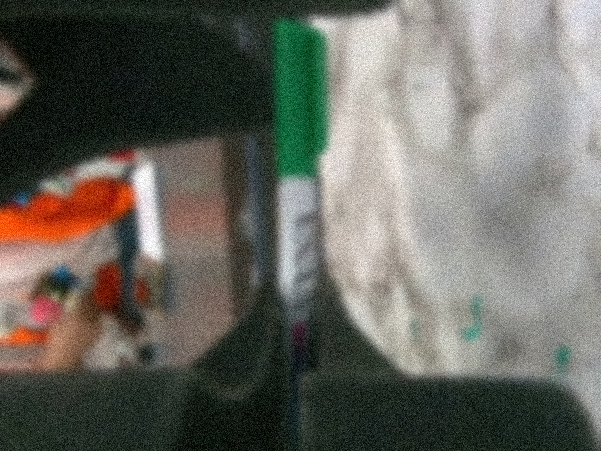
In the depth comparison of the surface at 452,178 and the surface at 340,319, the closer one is the surface at 340,319.
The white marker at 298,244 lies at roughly 12.0 cm from the camera.
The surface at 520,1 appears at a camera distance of 14.7 cm.
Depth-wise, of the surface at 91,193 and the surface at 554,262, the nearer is the surface at 554,262.
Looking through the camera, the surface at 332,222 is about 25.9 cm away.
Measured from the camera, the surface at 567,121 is 13.5 cm away.
